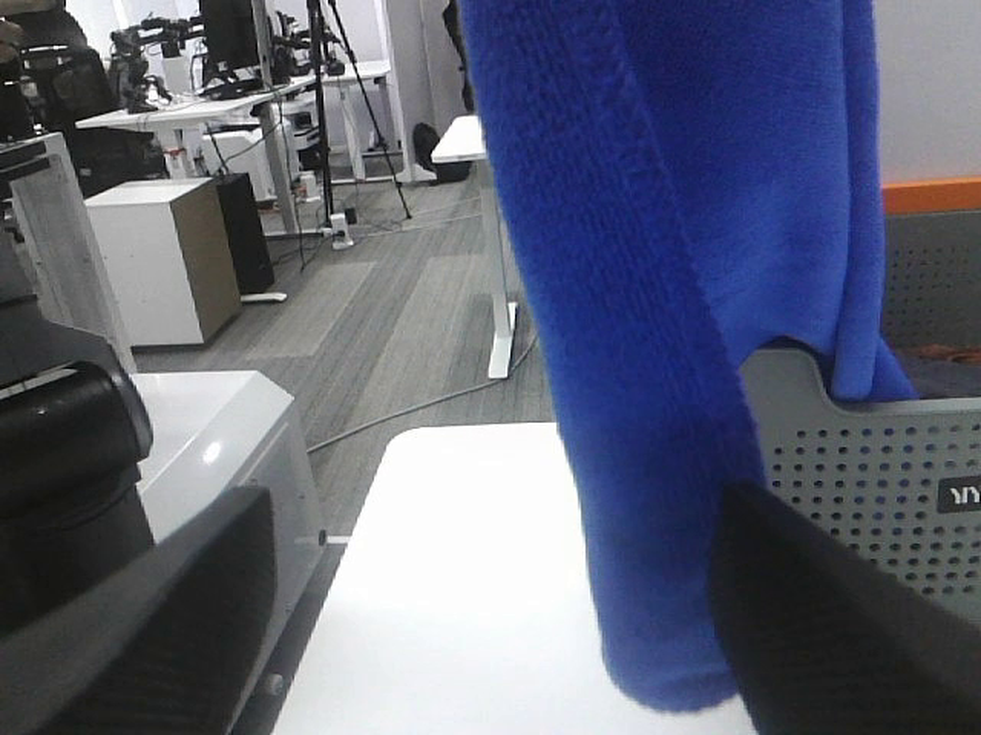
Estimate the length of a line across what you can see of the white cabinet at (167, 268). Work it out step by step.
Physical span ~ 52.4 cm
Edge pixels: (148, 182), (184, 344)
Span in pixels = sqrt((184 - 148)**2 + (344 - 182)**2) = 166 px
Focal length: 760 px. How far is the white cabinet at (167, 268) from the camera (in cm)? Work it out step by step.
Distance from the camera = focal length * physical span / span in pixels = 760 * 52.4 / 166 = 239.9 cm
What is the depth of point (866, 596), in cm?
8.4
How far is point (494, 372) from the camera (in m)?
1.905
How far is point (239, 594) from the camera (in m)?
0.105
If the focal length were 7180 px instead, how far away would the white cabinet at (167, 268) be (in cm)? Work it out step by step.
Distance from the camera = focal length * physical span / span in pixels = 7180 * 52.4 / 166 = 2266.5 cm
